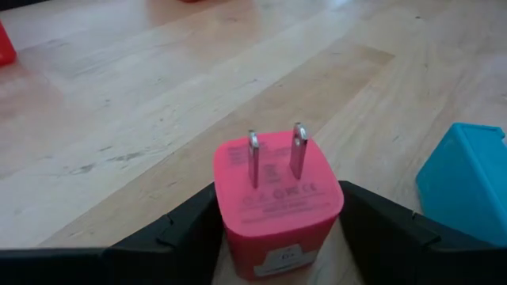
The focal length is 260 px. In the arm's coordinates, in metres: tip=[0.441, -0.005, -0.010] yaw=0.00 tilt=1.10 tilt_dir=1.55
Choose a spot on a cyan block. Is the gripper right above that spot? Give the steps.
Cyan block: at (468, 182)
Going straight down, the gripper lands at: (279, 190)
Offset right in the picture ≈ 0.055 m
Offset up in the picture ≈ -0.015 m (as if seen from straight overhead; perspective puts the point's pixel above the landing spot)
Picture right, in the arm's axes = (cos(yaw), sin(yaw)) = (cos(0.00), sin(0.00)) = (1.000, 0.000)
Picture up, in the arm's axes = (-sin(yaw), cos(yaw)) = (0.000, 1.000)
Move = offset right × picture right + offset up × picture up = 0.055 × (1.000, 0.000) + (-0.015) × (0.000, 1.000) = (0.055, -0.015) m
Goal = tip + move = (0.441, -0.005) + (0.055, -0.015) = (0.496, -0.020) m
Distance to move = √(0.055² + (-0.015)²) = 0.057 m
Lined up (within 0.02 m)? 0.057 ≥ 0.02, so no
